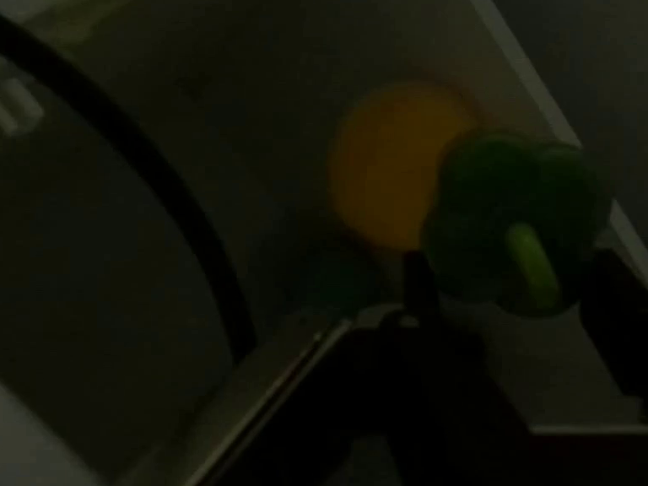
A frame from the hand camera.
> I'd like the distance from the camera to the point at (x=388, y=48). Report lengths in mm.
240 millimetres
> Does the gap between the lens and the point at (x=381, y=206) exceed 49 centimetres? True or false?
false
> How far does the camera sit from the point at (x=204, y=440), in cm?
10 centimetres
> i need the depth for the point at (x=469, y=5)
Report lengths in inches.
8 inches
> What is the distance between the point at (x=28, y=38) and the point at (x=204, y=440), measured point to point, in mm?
102 millimetres
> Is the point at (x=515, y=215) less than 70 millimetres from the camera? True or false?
false
